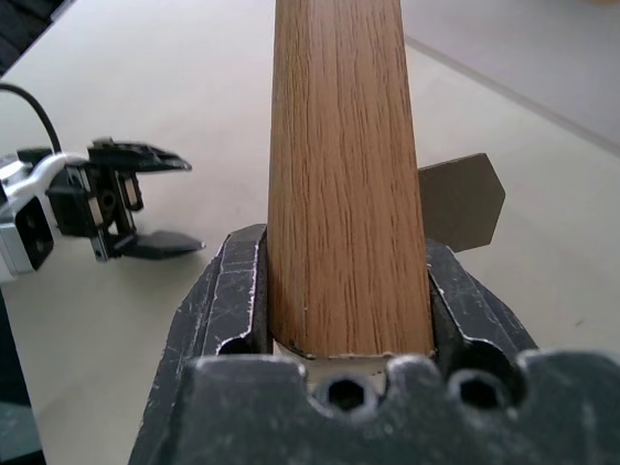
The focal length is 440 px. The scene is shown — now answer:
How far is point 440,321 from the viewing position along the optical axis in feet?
0.24

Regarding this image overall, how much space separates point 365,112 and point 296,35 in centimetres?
2.5

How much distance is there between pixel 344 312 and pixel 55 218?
10.31 inches

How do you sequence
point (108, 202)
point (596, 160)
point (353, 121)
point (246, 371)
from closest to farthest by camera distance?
1. point (246, 371)
2. point (353, 121)
3. point (596, 160)
4. point (108, 202)

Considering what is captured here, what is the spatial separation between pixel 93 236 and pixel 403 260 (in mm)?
258

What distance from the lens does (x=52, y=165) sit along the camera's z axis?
276mm

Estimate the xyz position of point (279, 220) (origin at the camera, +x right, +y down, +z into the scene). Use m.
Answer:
(-0.006, -0.002, 0.082)

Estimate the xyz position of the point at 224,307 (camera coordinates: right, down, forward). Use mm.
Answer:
(-13, 12, 68)

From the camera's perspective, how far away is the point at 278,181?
0.09 meters

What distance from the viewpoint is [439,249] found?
0.09 m

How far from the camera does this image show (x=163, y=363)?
0.206 ft

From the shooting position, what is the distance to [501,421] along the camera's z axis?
5.4 centimetres

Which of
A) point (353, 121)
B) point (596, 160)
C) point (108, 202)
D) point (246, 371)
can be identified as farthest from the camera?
point (108, 202)

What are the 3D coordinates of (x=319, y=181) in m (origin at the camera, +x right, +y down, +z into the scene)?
(0.002, -0.009, 0.080)

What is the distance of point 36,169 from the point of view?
0.893 ft

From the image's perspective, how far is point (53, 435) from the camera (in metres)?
0.29

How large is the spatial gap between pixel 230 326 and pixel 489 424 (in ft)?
0.12

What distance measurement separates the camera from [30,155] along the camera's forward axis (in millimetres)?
288

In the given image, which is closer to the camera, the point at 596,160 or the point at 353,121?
the point at 353,121

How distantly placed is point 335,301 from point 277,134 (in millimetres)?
38

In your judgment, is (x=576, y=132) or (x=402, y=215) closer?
(x=402, y=215)

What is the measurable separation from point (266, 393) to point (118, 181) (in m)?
0.27

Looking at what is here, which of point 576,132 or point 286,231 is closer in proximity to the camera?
point 286,231
